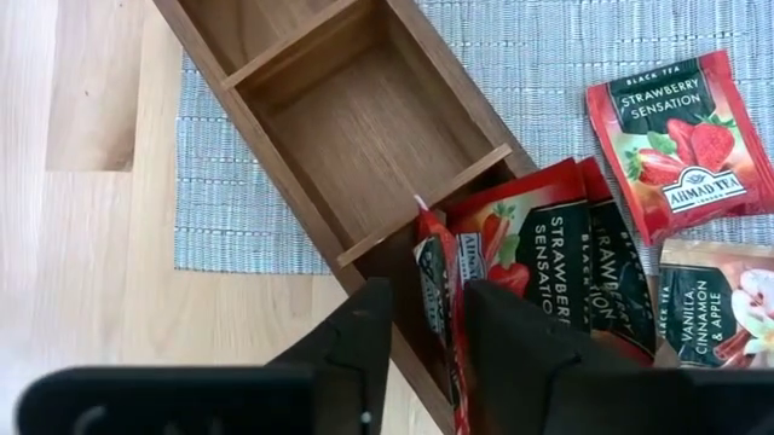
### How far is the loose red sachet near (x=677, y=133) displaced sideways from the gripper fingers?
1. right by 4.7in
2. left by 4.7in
1. right by 4.7in

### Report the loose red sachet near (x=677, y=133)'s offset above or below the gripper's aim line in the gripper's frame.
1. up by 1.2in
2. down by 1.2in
1. up by 1.2in

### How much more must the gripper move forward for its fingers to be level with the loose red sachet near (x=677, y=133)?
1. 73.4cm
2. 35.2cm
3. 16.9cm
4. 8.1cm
4. 8.1cm

